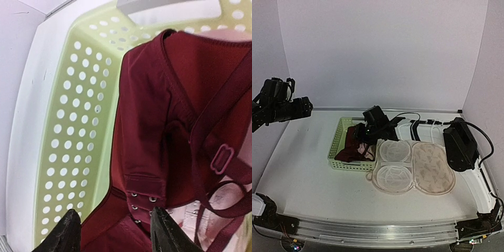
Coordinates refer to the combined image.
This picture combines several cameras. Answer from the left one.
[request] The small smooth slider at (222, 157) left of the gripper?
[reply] no
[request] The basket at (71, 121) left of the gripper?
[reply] yes
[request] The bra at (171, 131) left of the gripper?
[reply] no
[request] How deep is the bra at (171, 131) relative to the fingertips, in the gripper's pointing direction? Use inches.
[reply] ~2 inches
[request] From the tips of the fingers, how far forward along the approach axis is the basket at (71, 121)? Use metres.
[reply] ~0.10 metres
